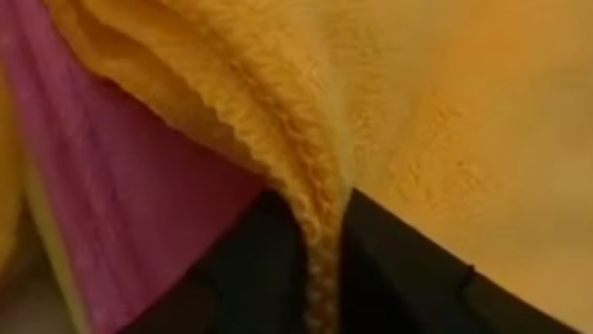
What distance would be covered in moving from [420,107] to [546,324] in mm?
72

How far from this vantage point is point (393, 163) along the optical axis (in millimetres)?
127

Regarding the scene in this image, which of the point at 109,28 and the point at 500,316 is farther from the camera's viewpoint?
the point at 109,28

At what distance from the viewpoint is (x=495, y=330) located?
6.4cm

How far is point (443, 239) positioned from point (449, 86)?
0.031 meters

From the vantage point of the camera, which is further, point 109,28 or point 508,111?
point 508,111

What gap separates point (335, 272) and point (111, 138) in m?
0.044

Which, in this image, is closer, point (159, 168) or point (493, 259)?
point (159, 168)

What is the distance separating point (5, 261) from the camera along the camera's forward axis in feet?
0.387

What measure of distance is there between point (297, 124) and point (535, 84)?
78mm

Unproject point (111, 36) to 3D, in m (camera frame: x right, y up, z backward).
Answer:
(-0.030, 0.021, -0.107)

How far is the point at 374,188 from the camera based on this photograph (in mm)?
121

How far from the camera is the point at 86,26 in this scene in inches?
4.23

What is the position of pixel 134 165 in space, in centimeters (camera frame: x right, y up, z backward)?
(-2.7, 0.0, -11.2)

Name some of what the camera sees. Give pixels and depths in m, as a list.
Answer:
- orange towel [312, 216]: 0.094 m
- pink towel [97, 195]: 0.111 m

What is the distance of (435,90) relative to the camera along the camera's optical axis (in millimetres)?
136

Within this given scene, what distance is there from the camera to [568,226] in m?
0.159

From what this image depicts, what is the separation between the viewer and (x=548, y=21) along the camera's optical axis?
0.512ft
